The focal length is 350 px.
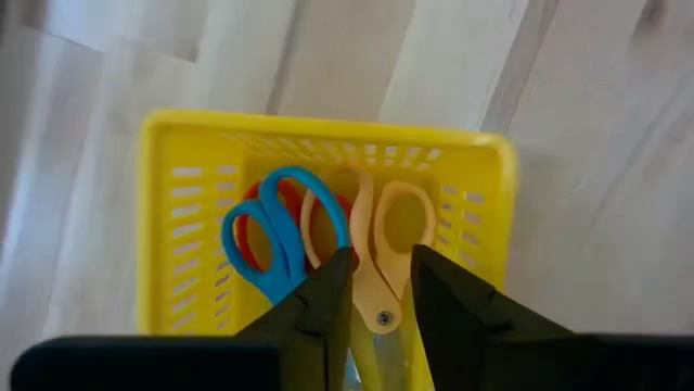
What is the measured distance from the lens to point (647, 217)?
152 millimetres

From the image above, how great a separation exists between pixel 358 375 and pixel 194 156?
0.396 feet

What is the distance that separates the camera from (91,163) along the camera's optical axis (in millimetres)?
174

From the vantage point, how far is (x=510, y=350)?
2.08 inches

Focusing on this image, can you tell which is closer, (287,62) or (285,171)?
(285,171)

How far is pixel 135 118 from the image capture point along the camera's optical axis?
16.9 centimetres

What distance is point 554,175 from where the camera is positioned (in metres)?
0.15

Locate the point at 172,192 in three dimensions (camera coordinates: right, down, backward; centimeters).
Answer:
(-6.0, -0.2, -11.9)

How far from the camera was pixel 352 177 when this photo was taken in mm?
155

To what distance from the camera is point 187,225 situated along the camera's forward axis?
0.13 metres

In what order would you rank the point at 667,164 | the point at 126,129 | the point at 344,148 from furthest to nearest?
the point at 126,129
the point at 667,164
the point at 344,148

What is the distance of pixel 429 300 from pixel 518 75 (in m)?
0.11

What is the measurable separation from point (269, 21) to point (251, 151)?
6.0cm

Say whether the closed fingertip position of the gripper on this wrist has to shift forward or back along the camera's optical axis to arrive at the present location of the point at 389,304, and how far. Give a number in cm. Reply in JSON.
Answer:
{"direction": "forward", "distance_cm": 4.0}

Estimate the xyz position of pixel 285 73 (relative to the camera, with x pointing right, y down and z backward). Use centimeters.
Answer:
(-2.9, -5.7, -15.9)

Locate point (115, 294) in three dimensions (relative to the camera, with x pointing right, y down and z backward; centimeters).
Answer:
(-12.2, 5.0, -18.1)

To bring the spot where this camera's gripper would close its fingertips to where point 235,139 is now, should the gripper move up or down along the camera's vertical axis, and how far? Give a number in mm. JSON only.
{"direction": "up", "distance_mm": 42}

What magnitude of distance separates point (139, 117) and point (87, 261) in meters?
0.08

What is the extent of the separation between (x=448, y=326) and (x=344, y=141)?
6.4cm

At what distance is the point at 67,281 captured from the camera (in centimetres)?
18.3

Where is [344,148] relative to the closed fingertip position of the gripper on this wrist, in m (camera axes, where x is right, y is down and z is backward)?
(-0.012, -0.037, -0.013)

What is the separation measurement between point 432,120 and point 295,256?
84 millimetres

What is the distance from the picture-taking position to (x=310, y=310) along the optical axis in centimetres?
6.6

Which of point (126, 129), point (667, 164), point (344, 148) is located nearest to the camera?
point (344, 148)

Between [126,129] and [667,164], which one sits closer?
[667,164]

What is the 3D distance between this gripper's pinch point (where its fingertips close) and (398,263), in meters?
0.05
